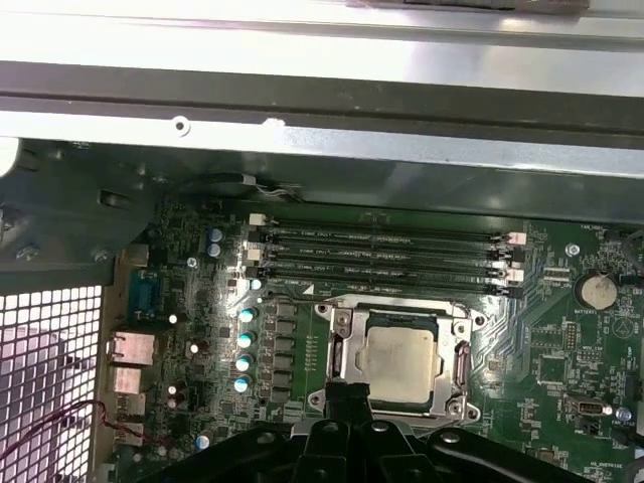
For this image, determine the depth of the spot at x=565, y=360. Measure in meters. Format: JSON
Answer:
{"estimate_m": 0.235}
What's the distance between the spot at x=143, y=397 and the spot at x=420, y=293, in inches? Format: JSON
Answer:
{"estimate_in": 6.8}
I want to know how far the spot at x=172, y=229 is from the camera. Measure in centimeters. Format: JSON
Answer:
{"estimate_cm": 24.7}
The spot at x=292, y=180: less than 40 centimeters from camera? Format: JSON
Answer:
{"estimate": true}
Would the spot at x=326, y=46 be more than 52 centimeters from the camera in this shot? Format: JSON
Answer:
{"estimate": false}
